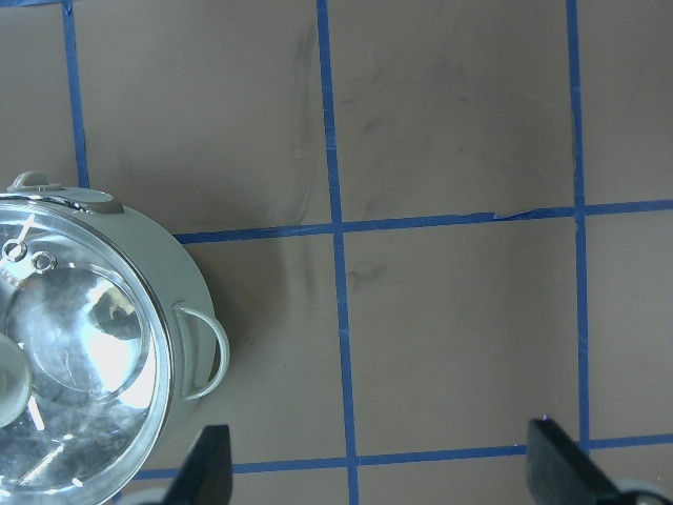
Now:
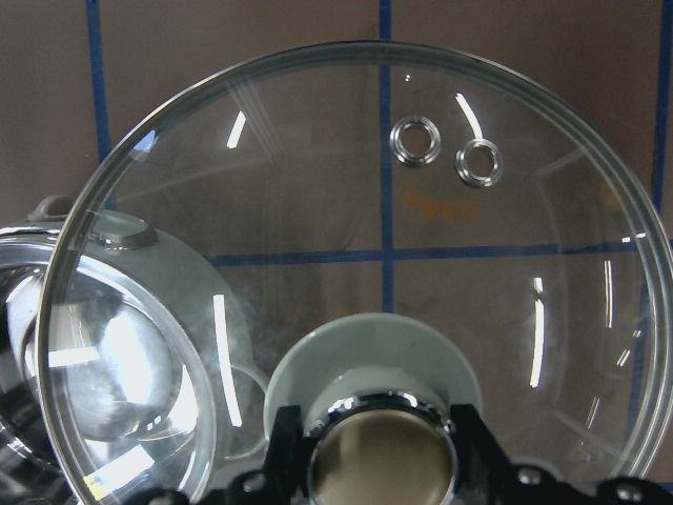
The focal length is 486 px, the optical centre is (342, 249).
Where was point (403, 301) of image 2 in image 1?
[354, 270]
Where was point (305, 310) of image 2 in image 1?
[263, 281]
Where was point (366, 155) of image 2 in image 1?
[313, 138]
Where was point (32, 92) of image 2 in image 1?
[16, 94]
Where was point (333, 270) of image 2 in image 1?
[289, 244]
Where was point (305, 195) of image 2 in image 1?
[259, 175]
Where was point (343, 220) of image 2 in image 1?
[295, 197]
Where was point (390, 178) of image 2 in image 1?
[336, 158]
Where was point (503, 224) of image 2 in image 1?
[440, 196]
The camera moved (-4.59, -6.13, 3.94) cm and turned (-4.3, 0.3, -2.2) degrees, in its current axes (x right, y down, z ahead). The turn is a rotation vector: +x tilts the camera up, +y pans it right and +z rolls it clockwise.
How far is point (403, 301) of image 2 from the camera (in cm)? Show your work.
In image 1: (354, 270)
Lens distortion: small
With the camera's turn undone = (354, 270) rotated by (4.3, -0.3, 2.2) degrees = (351, 234)
Shift in y = 234 - 301 = -67 px
Pixels from centre = 234 - 249 = -15 px
Depth = (focal length * move down - pixels from centre * move ahead) / shift = (486 * (-6.13) - (-15) * 3.94) / (-67) = (-2979.18 - (-59.1)) / (-67) = -2920.08 / (-67) = 43.6 cm
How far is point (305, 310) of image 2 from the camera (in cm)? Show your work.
In image 1: (263, 281)
Lens distortion: small
With the camera's turn undone = (263, 281) rotated by (4.3, -0.3, 2.2) degrees = (260, 241)
Shift in y = 241 - 310 = -69 px
Pixels from centre = 241 - 249 = -8 px
Depth = (focal length * move down - pixels from centre * move ahead) / shift = (486 * (-6.13) - (-8) * 3.94) / (-69) = (-2979.18 - (-31.52)) / (-69) = -2947.66 / (-69) = 42.7 cm
